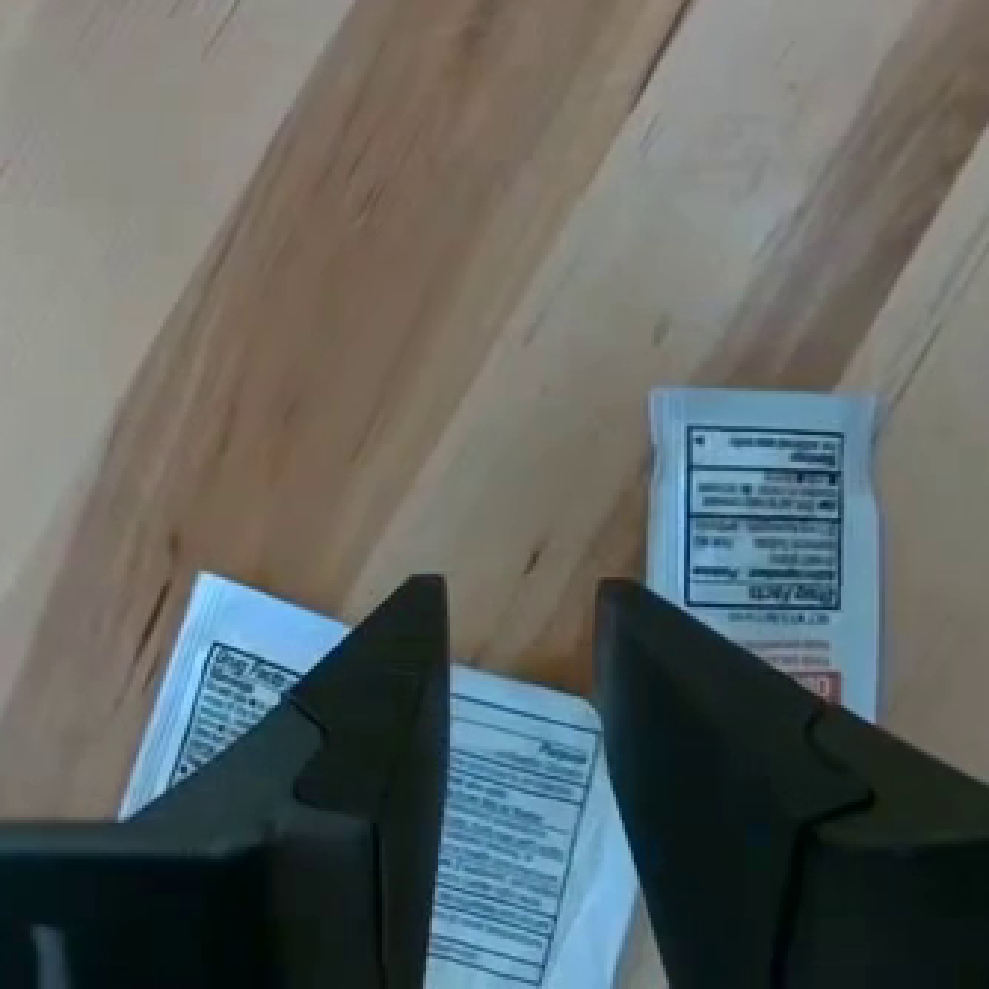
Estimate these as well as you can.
fingertips to the white packet @ [513, 815] along approach axis: 1.1 cm
gripper line to the white packet @ [513, 815], vertical (wrist cam): Down 3.5 cm
